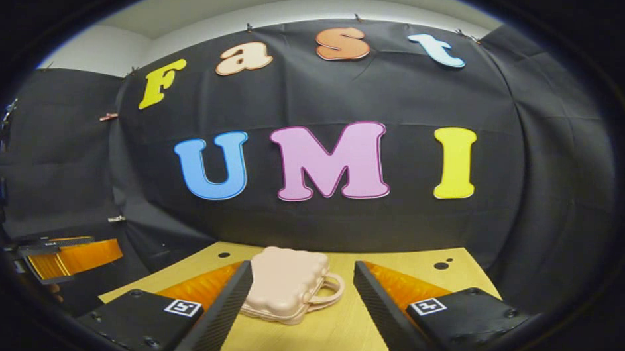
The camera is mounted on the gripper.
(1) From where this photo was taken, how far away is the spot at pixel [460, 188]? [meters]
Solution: 0.613 m.
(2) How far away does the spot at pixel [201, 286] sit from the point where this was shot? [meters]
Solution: 0.093 m.
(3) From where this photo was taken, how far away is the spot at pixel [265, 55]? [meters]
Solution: 0.698 m.
